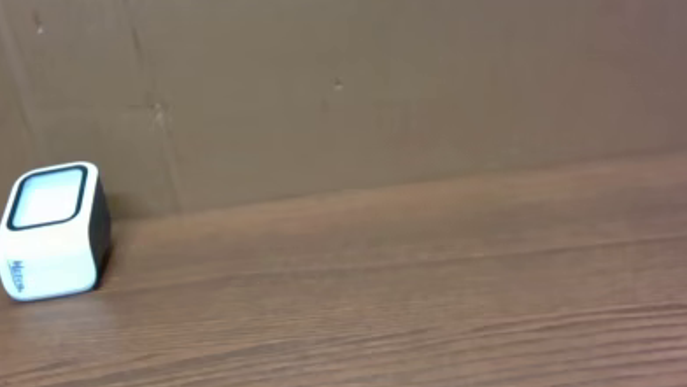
Question: What's the z-distance of point x=170, y=286 from the camera?
Answer: 48.7 centimeters

Question: Say which is nearer to the lens: the cardboard wall at x=402, y=51 or the scanner at x=55, y=233.
Answer: the scanner

Question: Point x=523, y=48 — depth?
Answer: 58.2 centimeters

Question: Which is further off, point x=134, y=202 or point x=156, y=302?
Answer: point x=134, y=202

Question: Can you tell how far point x=426, y=135 is from the camera?
Answer: 61.2 centimeters

Question: Point x=32, y=30 — depth?
Answer: 54.9 centimeters

Question: Depth to point x=630, y=342, please.
Answer: 37.5 centimeters

